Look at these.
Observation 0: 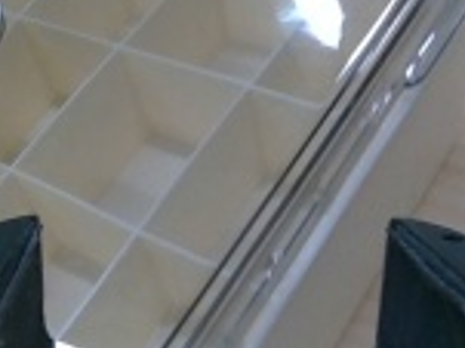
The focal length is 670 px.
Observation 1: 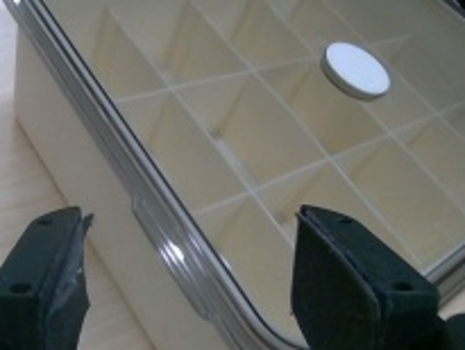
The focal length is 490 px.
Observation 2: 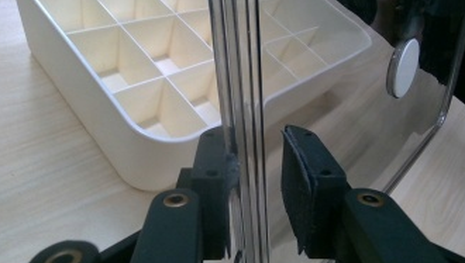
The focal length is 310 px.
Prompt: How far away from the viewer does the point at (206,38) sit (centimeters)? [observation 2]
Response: 32.7 centimetres.

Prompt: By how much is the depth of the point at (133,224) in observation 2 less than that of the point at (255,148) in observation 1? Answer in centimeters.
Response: 8.1 centimetres.

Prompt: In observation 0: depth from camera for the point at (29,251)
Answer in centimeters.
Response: 9.0 centimetres.

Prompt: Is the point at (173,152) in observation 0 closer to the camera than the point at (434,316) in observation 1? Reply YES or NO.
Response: NO.

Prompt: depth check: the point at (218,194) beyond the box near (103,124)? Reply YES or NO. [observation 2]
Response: NO.

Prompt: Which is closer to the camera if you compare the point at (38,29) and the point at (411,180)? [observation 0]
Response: The point at (411,180).

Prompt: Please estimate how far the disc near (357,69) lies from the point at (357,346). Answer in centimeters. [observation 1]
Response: 19.5 centimetres.

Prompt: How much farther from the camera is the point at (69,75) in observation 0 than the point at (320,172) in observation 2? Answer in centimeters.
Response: 20.6 centimetres.

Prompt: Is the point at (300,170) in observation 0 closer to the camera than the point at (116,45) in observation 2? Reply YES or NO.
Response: YES.

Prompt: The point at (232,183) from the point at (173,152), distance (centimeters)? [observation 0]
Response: 4.6 centimetres.

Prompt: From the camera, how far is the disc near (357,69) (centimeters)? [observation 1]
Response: 25.5 centimetres.

